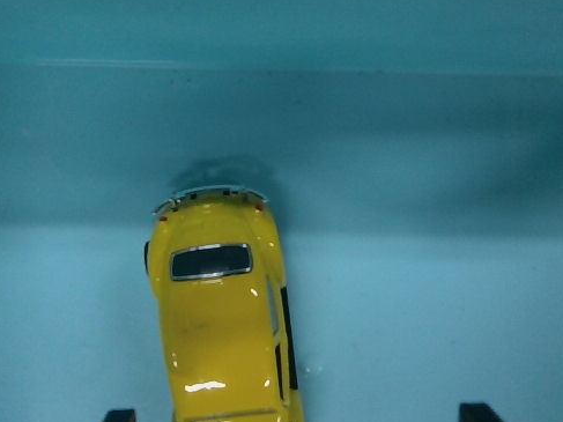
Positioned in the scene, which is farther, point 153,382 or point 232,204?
point 153,382

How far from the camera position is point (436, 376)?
20.5cm

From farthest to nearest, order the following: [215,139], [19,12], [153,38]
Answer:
[215,139] → [153,38] → [19,12]

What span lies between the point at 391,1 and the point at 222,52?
0.07 meters

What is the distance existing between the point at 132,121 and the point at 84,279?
62mm

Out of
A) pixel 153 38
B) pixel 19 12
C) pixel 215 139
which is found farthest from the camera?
pixel 215 139

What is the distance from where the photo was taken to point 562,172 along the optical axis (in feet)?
0.66

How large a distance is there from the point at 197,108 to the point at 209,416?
10.8 centimetres

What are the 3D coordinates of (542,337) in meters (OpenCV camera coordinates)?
(0.098, 0.048, 0.204)

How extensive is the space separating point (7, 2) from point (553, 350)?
216 mm

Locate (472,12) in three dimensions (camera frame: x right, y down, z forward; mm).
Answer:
(49, -51, 140)

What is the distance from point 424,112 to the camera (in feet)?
0.65

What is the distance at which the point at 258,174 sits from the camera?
199 millimetres

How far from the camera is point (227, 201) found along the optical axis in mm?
177

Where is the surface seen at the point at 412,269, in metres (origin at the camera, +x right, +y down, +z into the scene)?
(0.049, 0.022, 0.202)

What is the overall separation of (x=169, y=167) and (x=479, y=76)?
0.12m

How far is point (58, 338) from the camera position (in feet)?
0.66

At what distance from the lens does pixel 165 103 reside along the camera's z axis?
0.644ft

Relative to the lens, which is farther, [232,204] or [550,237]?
[550,237]

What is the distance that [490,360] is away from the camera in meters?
0.20

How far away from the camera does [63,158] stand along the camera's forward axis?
0.20m

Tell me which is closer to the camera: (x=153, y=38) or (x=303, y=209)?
(x=153, y=38)

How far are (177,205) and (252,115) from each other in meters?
0.04
